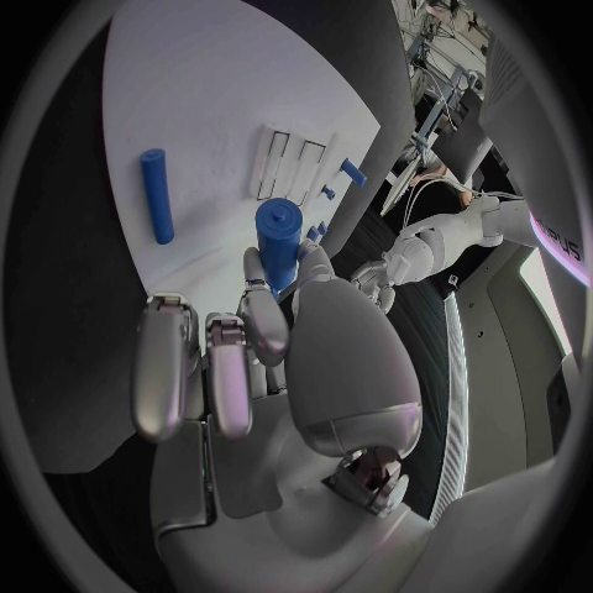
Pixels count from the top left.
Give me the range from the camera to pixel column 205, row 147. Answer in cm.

Close to 8.8 cm.

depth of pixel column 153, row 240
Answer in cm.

Maybe 9.8 cm.

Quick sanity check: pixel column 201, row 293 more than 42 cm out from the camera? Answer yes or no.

no

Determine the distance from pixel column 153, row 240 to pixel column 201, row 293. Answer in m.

0.096 m or so.

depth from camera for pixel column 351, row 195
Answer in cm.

Looks like 40.5 cm.

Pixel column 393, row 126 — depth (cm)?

The depth is 28.2 cm.

